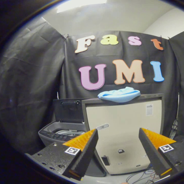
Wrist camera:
[request] Need the camera-distance difference: pixel (86, 43) minus pixel (121, 74). Measure in inches.
[reply] 5.9 inches.
[request] Need the camera-distance difference: pixel (73, 64) minus pixel (162, 84). Measure in inches.
[reply] 11.4 inches.
[request] How far are pixel (174, 93) and pixel (121, 74) from each other, in inches?
[reply] 28.3 inches.
